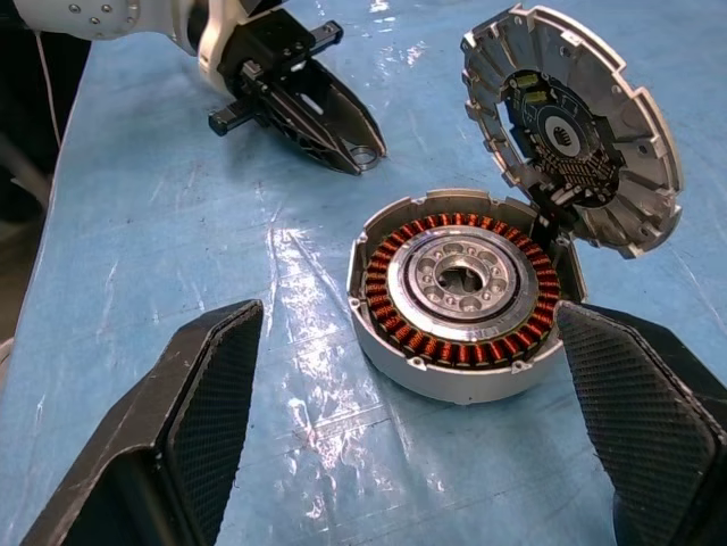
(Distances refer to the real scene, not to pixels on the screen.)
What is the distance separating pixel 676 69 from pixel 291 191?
277 mm

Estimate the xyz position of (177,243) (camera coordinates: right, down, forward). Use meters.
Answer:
(-0.098, -0.016, 0.244)

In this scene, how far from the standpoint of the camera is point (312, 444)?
173 mm

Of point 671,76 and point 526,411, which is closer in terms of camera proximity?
point 526,411

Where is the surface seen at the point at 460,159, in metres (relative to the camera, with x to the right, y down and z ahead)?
(0.062, -0.069, 0.270)

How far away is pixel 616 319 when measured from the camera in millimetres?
83

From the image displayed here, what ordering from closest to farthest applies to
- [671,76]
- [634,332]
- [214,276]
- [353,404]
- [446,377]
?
[634,332]
[446,377]
[353,404]
[214,276]
[671,76]

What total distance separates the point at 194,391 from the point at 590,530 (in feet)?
0.48

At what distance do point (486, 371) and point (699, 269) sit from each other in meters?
0.13

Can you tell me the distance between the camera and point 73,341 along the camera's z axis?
21.1 centimetres

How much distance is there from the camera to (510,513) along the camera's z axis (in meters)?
0.15

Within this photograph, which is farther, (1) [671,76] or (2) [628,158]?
(1) [671,76]

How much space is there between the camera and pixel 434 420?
0.572ft

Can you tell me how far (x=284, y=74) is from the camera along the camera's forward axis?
0.868ft

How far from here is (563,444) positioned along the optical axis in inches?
6.43

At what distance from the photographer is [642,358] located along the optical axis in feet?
0.24

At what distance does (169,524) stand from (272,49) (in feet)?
0.82
